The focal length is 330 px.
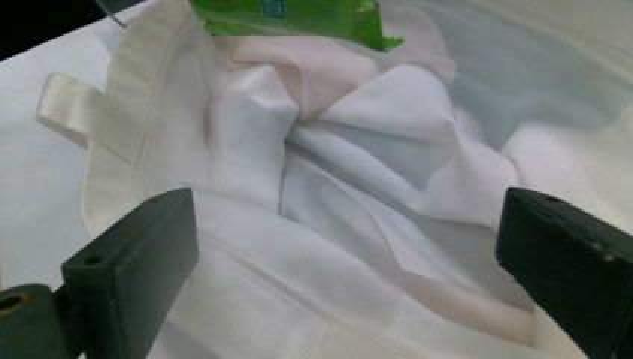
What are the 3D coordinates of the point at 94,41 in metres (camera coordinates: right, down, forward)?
(-0.314, -0.196, 0.458)

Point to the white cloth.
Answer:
(351, 195)

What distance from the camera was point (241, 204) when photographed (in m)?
0.133

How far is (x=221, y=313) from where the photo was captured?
104mm

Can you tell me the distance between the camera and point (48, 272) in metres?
0.225

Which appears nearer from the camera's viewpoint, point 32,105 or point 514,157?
point 514,157

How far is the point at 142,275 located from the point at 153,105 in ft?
0.521

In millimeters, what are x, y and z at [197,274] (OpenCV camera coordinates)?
(-40, 32, 109)

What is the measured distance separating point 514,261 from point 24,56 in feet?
2.112

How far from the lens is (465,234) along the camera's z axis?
0.574ft

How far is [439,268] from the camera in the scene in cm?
17.5

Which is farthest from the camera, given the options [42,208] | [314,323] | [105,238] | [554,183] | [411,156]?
[42,208]

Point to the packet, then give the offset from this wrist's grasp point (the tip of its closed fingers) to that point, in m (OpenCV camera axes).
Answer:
[299, 18], offset (-0.015, -0.071, 0.017)

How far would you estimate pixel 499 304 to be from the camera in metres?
0.150

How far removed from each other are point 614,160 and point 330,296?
0.434 feet

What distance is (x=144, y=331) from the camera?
0.065 metres

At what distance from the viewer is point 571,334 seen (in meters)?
0.070

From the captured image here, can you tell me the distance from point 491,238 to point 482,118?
0.078 metres
